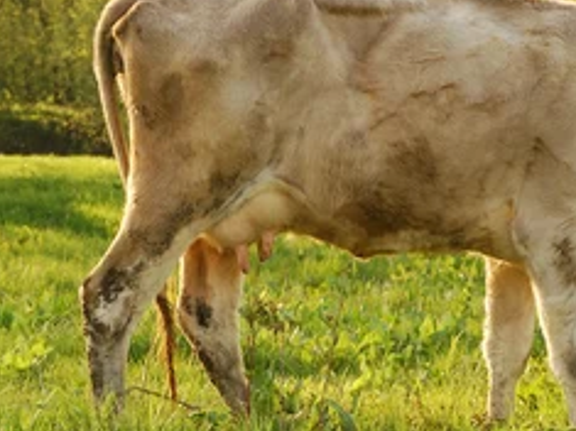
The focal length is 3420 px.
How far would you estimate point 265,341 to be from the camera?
21258mm

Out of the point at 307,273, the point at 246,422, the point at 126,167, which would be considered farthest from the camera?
the point at 307,273

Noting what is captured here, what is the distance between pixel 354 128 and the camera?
16.5 metres

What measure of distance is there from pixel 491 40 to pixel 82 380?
11.1ft

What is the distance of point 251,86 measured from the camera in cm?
1619

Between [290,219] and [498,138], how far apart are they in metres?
1.11

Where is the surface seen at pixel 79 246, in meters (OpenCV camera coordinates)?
(-1.94, 0.29, 31.93)

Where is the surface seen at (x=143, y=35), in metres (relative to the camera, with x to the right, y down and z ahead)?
(-0.69, -0.86, 16.29)

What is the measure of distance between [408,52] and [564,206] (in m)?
1.08

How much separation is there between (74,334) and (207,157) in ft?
18.9

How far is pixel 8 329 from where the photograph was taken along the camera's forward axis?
22.0m

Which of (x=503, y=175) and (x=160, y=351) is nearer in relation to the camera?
(x=503, y=175)

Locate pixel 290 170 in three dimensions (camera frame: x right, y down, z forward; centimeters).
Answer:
(1, -22, 1634)

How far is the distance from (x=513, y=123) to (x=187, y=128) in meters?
1.72

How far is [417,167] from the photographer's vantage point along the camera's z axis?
16.5 metres

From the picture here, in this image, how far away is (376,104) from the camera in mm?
16546

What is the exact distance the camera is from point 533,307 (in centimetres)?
1827

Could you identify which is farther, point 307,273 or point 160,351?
point 307,273

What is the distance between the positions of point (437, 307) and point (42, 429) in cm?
1198

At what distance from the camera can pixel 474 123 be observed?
16649mm

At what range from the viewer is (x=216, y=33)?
1626 cm

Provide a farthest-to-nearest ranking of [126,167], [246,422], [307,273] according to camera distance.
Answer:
[307,273], [126,167], [246,422]
